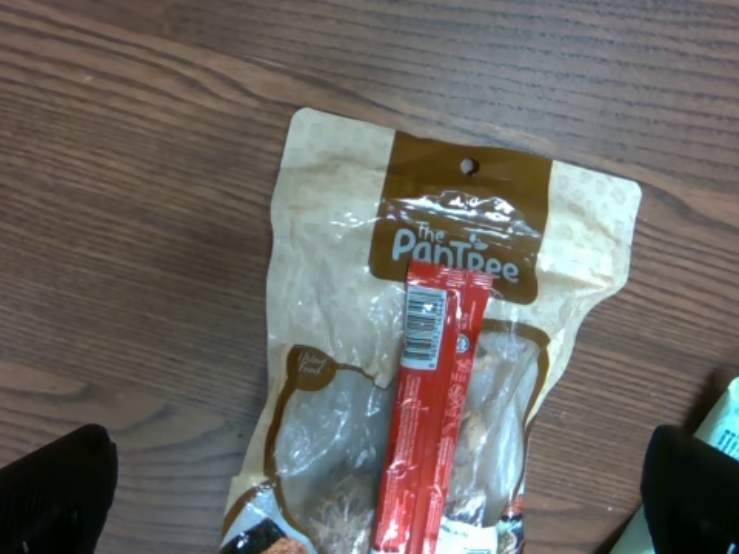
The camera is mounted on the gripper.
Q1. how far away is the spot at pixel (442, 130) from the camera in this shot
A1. 21.4 cm.

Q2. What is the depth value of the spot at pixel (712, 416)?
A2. 22.8 cm.

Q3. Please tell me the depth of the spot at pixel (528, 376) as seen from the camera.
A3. 21.9 cm.

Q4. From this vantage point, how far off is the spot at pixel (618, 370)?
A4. 23.5 cm.

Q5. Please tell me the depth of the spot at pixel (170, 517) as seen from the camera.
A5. 25.4 cm.

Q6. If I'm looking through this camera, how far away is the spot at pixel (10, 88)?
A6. 21.3 cm.

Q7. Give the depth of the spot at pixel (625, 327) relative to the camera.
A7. 23.1 cm.

